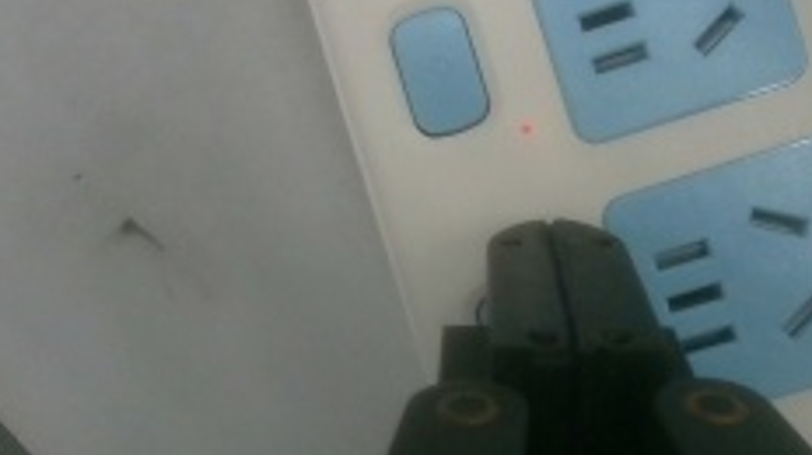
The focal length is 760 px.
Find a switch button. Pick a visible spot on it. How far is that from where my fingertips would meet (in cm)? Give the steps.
Where the fingertips would meet: pixel (541, 275), depth: about 11.2 cm
Switch button: pixel (439, 71), depth: about 10.9 cm
Forward = object depth - fingertip depth = 10.9 - 11.2 = -0.3 cm
Right of the fingertips: about -1.5 cm
Down from the fingertips: about -2.9 cm
Straight-line distance = sqrt(forward^2 + right^2 + down^2) = sqrt((-0.3)^2 + (-1.5)^2 + (-2.9)^2) = 3.3 cm
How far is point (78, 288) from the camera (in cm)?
14.2
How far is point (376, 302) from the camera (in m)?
0.139
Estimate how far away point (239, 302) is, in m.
0.140
